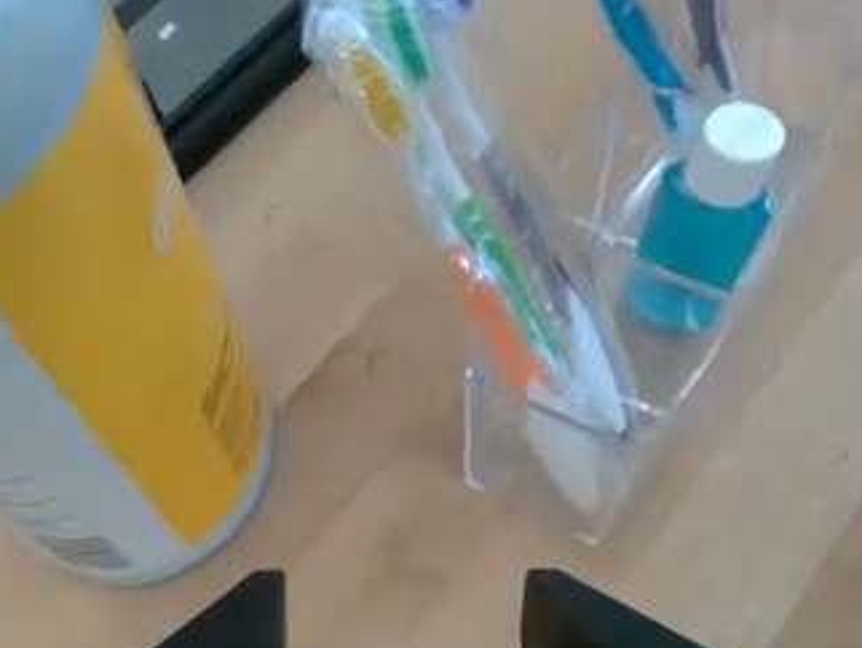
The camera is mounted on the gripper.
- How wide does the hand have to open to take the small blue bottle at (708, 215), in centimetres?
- 3.3 cm
